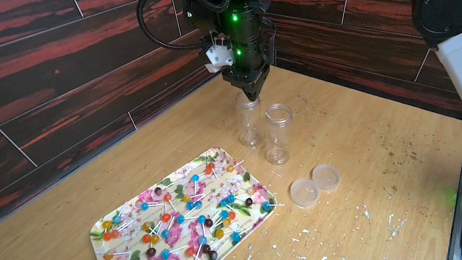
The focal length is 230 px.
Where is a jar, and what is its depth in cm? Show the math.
Pixel: (278, 113)
Edges: (278, 103), (278, 164)
Apparent size = 164 - 103 = 61 px
Actual size ~ 12.8 cm
Distance = focal length * actual size / apparent size = 230 * 12.8 / 61 = 48.3 cm
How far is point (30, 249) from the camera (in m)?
0.413
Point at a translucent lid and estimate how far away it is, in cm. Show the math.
Pixel: (305, 192)
Edges: (290, 192), (319, 192)
Apparent size = 319 - 290 = 29 px
Actual size ~ 5.6 cm
Distance = focal length * actual size / apparent size = 230 * 5.6 / 29 = 44.4 cm
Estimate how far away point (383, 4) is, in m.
0.564
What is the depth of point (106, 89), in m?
0.544
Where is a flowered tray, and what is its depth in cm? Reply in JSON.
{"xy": [115, 239], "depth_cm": 40.9}
